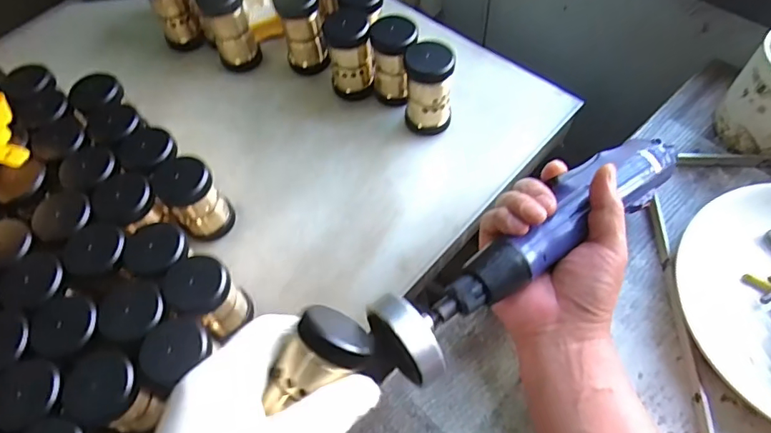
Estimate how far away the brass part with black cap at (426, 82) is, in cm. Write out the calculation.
Edge pixels: (429, 40), (429, 135)
Real size ~ 9.0 cm
Apparent size = 135 - 40 = 95 px
Focal length ~ 510 px
Distance from the camera = focal length * real size / apparent size = 510 * 9.0 / 95 = 48.3 cm
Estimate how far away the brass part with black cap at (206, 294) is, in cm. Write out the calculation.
Edge pixels: (176, 263), (234, 333)
Real size ~ 6.9 cm
Apparent size = sqrt((234 - 176)**2 + (333 - 263)**2) = 91 px
Distance from the camera = focal length * real size / apparent size = 510 * 6.9 / 91 = 38.7 cm
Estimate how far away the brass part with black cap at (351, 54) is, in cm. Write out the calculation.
Edge pixels: (345, 8), (352, 100)
Real size ~ 9.4 cm
Apparent size = sqrt((352 - 345)**2 + (100 - 8)**2) = 92 px
Distance from the camera = focal length * real size / apparent size = 510 * 9.4 / 92 = 52.1 cm
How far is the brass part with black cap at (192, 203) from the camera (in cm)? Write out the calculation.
Edge pixels: (169, 159), (218, 238)
Real size ~ 8.1 cm
Apparent size = sqrt((218 - 169)**2 + (238 - 159)**2) = 93 px
Distance from the camera = focal length * real size / apparent size = 510 * 8.1 / 93 = 44.4 cm
